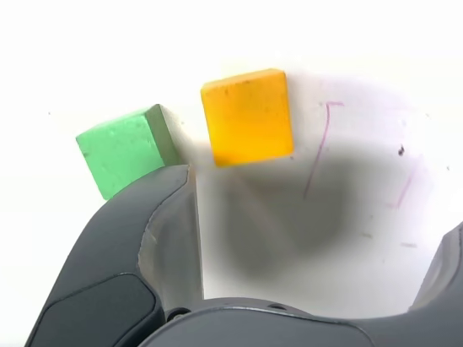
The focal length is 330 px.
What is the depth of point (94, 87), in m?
0.198
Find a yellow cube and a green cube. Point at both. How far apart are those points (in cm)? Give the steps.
Yellow cube: at (248, 116), depth ≈ 15.9 cm
Green cube: at (124, 147), depth ≈ 17.0 cm
Difference across the image ≈ 6.3 cm
Depth difference = 17.0 − 15.9 = 1.1 cm
Distance = √(difference across the image² + depth difference²) = √(6.3² + 1.1²) = 6.4 cm
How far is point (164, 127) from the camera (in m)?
0.198
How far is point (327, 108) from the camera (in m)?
0.193
